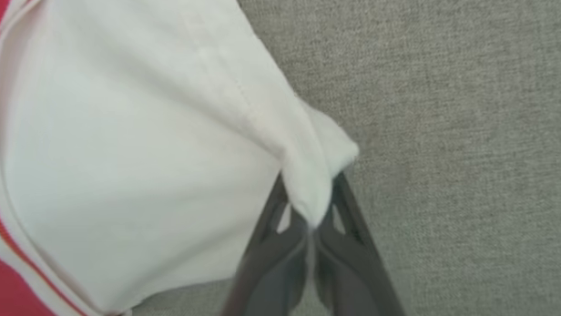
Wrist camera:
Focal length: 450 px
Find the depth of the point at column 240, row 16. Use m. 0.128 m
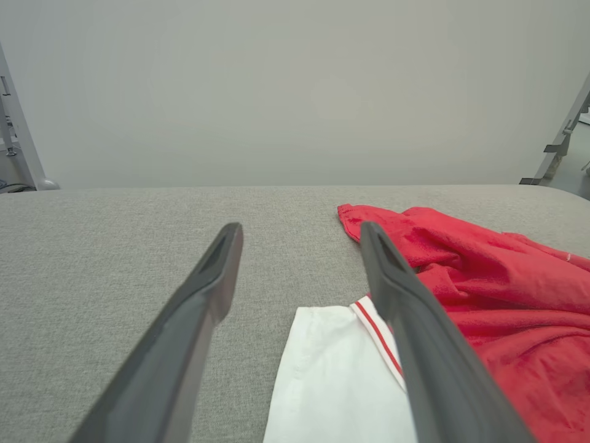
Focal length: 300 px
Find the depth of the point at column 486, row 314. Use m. 0.237 m
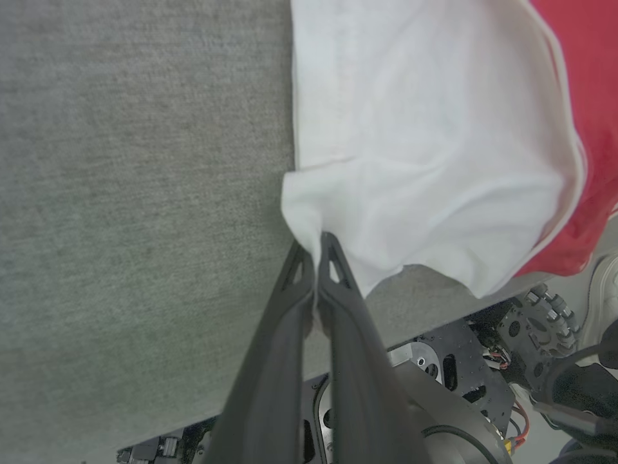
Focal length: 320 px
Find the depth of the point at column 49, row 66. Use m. 0.073 m
